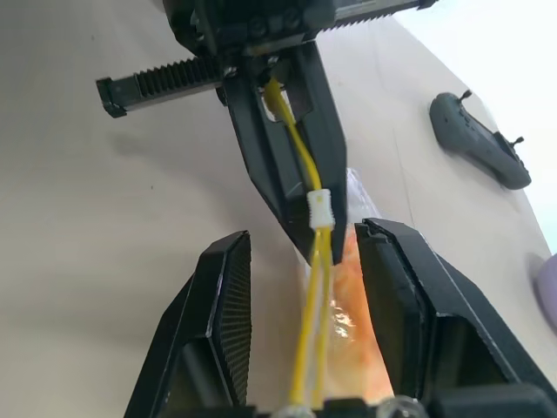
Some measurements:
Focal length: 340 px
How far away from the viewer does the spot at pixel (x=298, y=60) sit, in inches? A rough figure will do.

4 inches

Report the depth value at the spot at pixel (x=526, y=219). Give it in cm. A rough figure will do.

49 centimetres

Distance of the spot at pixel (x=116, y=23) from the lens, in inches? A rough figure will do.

6 inches

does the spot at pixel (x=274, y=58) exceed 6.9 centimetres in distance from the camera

Yes

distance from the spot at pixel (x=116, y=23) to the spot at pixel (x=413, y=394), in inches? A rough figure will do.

7 inches

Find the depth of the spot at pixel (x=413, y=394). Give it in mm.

65 millimetres

